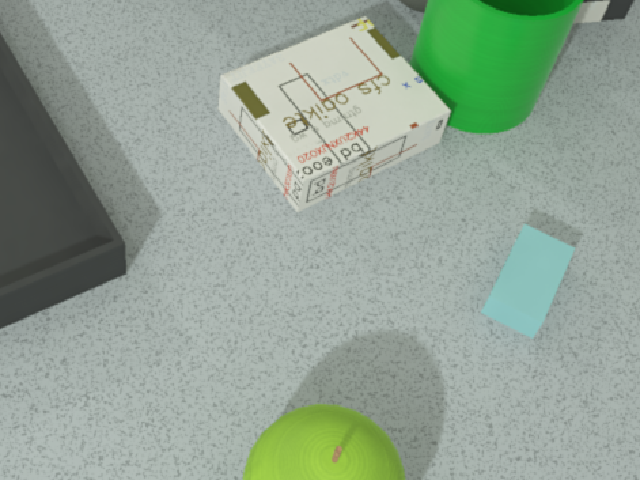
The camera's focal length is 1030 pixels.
In the real scene, the mug @ x=487, y=42 and the box @ x=332, y=112 are separated by 8 cm, point to point.
The z-distance from the camera to the box @ x=332, y=112 is 51 cm.
The distance between the lens and the block @ x=529, y=280 is 49 cm.
